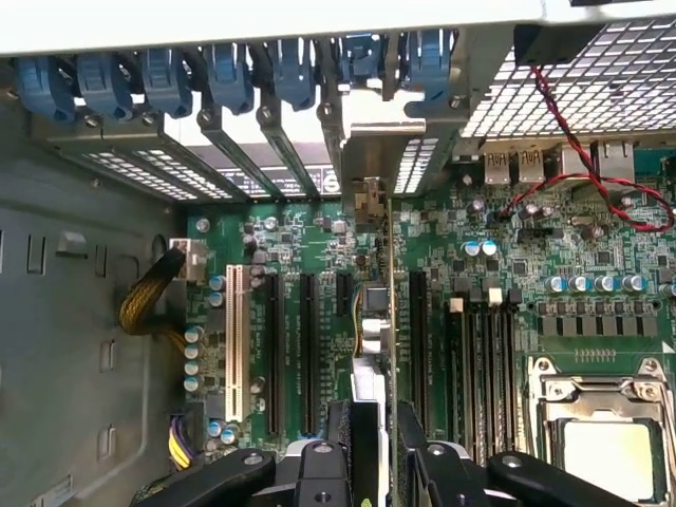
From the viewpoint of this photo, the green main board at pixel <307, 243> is 24.5 cm away.
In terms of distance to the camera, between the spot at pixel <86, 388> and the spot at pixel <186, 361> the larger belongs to the spot at pixel <186, 361>.
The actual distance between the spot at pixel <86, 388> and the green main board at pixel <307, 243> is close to 13.1 cm.
